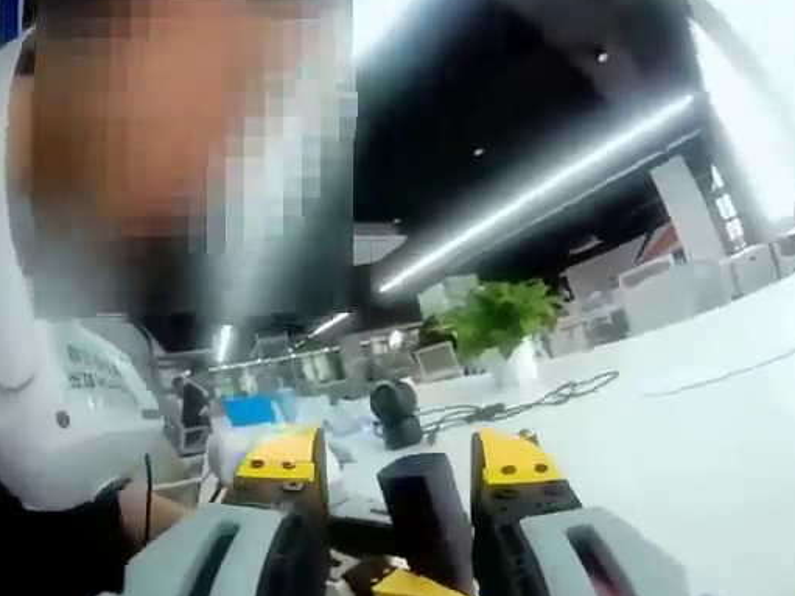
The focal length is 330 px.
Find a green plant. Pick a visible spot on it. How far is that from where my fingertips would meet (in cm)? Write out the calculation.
Where the fingertips would meet: pixel (439, 412), depth ≈ 12.8 cm
Green plant: pixel (500, 313), depth ≈ 89.9 cm
Ahead = object depth − fingertip depth = 89.9 − 12.8 = 77.1 cm
Right of the fingertips ≈ 23.6 cm
Down from the fingertips ≈ 4.5 cm
Straight-line distance = √(ahead² + right² + down²) = √(77.1² + 23.6² + 4.5²) = 80.8 cm
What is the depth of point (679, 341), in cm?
58.1
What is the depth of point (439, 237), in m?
4.971
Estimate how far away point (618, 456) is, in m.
0.262
